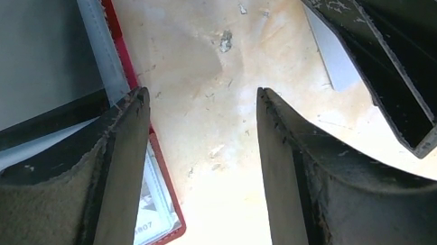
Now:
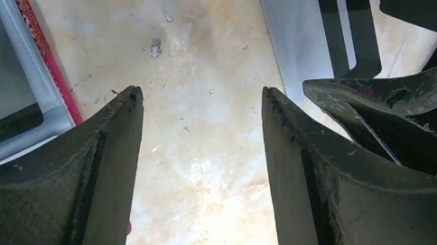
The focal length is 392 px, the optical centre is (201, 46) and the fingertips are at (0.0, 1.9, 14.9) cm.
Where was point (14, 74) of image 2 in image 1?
[80, 56]
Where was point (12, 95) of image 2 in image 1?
[76, 80]
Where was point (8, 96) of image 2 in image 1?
[73, 80]
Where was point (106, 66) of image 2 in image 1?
[172, 57]
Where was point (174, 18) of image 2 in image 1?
[249, 10]
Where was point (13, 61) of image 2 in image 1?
[81, 42]
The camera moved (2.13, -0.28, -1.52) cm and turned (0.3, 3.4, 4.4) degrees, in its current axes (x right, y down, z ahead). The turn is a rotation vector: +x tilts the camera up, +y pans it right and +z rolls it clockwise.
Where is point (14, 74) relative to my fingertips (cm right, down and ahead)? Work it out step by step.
Same point in image 1: (80, 56)
Lens distortion: small
Without the rotation = (80, 56) rotated by (-0.3, -3.4, -4.4) degrees = (55, 69)
Shift in x = 55 - 14 = 41 px
Pixels from centre = 55 - 201 = -146 px
Depth = (focal length * move right - pixels from centre * move ahead) / shift = (392 * 2.13 - (-146) * (-1.52)) / 41 = (834.96 - 221.92) / 41 = 613.04 / 41 = 15.0 cm
Right of the camera = (x - centre x) * depth / focal length = (14 - 201) * 15.0 / 392 = -7.2 cm
Down from the camera = (y - centre y) * depth / focal length = (74 - 46) * 15.0 / 392 = 1.1 cm
Offset = (right, down, depth) - fingertips = (-7.2, 1.1, 15.0) - (0.0, 1.9, 14.9) = (-7.2, -0.8, 0.1) cm
Between the fingers? no
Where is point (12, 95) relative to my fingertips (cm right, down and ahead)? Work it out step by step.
Same point in image 1: (76, 80)
Lens distortion: small
Without the rotation = (76, 80) rotated by (-0.3, -3.4, -4.4) degrees = (53, 93)
Shift in x = 53 - 12 = 41 px
Pixels from centre = 53 - 201 = -148 px
Depth = (focal length * move right - pixels from centre * move ahead) / shift = (392 * 2.13 - (-148) * (-1.52)) / 41 = (834.96 - 224.96) / 41 = 610 / 41 = 14.9 cm
Right of the camera = (x - centre x) * depth / focal length = (12 - 201) * 14.9 / 392 = -7.2 cm
Down from the camera = (y - centre y) * depth / focal length = (95 - 46) * 14.9 / 392 = 1.9 cm
Offset = (right, down, depth) - fingertips = (-7.2, 1.9, 14.9) - (0.0, 1.9, 14.9) = (-7.2, 0.0, 0.0) cm
Between the fingers? no
